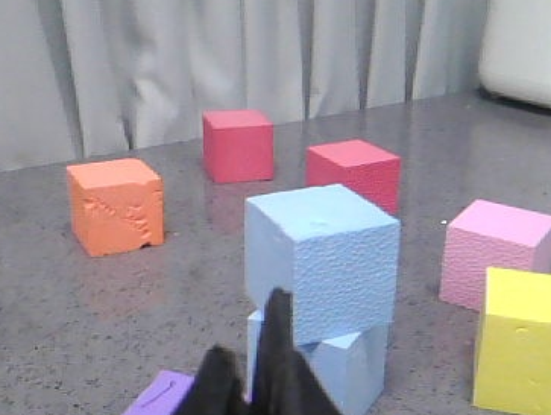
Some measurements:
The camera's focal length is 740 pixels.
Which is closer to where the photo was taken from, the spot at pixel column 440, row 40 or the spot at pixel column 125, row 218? the spot at pixel column 125, row 218
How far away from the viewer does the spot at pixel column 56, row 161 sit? roughly 0.808 meters
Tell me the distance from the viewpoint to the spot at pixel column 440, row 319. roughly 0.516 meters
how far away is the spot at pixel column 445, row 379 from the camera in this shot roughly 0.449 meters
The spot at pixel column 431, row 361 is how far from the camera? roughly 0.468 meters
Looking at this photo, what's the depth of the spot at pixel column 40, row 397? roughly 0.424 meters
